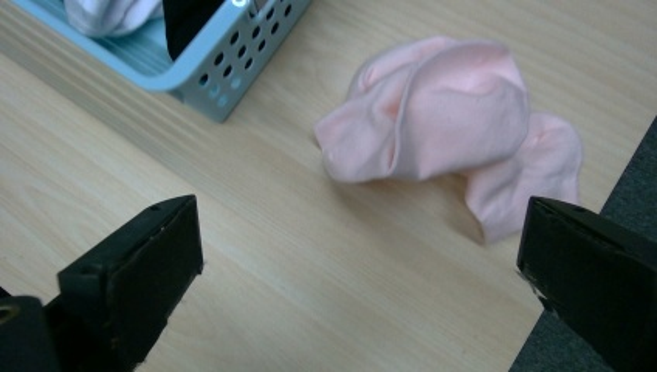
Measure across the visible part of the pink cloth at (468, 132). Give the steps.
Actual span: about 15.7 cm
Endpoints: (352, 85), (576, 176)
Span in pixels = sqrt((576 - 352)^2 + (176 - 85)^2) = 242 px
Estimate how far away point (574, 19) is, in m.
0.232
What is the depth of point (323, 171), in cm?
23.0
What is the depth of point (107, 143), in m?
0.244
